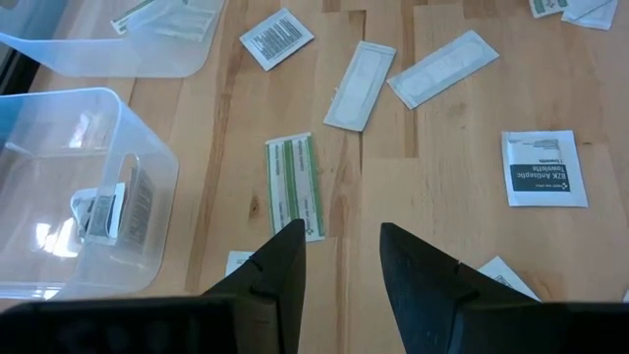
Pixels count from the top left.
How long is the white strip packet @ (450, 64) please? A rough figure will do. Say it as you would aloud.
four inches
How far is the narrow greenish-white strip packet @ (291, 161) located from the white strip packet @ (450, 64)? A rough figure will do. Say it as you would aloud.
six inches
